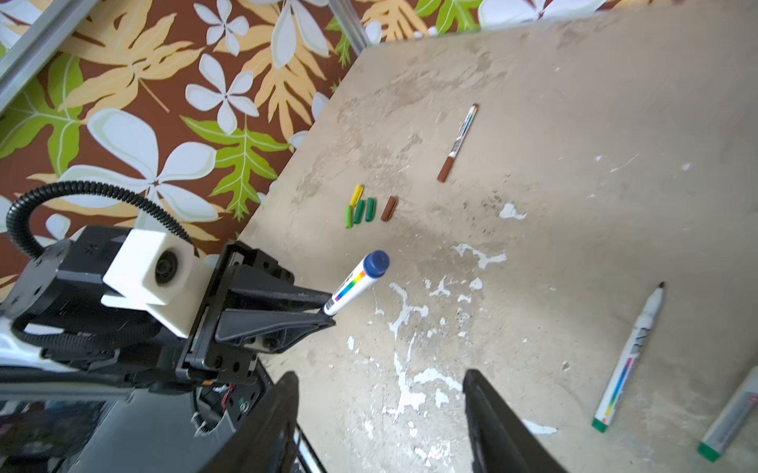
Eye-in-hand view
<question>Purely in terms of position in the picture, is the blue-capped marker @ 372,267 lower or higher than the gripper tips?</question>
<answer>The blue-capped marker @ 372,267 is higher in the picture.</answer>
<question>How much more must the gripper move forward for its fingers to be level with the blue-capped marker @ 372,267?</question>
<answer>About 3.1 cm along the axis.</answer>
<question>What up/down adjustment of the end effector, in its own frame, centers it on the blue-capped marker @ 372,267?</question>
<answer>Shift 2.7 cm up.</answer>
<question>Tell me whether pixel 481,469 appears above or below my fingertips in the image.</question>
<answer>In the image, pixel 481,469 is below the fingertips.</answer>
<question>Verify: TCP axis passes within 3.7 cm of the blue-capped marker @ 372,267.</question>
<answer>yep</answer>
